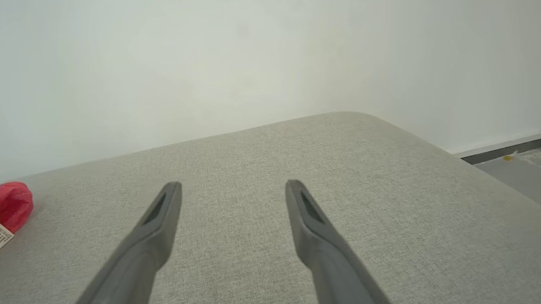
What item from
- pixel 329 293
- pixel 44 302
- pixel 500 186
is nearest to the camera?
pixel 329 293

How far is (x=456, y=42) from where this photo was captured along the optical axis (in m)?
0.68

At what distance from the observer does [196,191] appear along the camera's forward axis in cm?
29.2

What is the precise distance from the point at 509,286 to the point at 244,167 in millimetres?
261

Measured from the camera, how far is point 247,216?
250 mm

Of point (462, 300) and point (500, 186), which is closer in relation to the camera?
point (462, 300)

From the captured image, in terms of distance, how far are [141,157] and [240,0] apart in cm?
36.3

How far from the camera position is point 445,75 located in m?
0.71

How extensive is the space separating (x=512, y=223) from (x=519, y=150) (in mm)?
855

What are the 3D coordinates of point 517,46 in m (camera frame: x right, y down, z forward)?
(0.629, -0.269, 0.731)

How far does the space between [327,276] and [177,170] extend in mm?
305

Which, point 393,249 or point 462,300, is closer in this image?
point 462,300

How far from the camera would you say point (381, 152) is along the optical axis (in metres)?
0.35

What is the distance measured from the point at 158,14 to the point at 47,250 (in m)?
0.46

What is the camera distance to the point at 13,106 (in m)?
0.49

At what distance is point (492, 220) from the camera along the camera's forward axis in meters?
0.24

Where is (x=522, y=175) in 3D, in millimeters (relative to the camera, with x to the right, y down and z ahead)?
(712, 67, 781)

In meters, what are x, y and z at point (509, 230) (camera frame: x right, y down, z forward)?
(0.201, 0.066, 0.226)

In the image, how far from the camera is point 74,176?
361 millimetres

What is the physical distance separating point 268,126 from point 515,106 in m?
0.78

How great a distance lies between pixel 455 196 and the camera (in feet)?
0.88

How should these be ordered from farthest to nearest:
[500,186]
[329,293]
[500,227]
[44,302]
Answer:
[500,186] > [500,227] > [44,302] > [329,293]

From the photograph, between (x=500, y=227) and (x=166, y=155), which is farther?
(x=166, y=155)
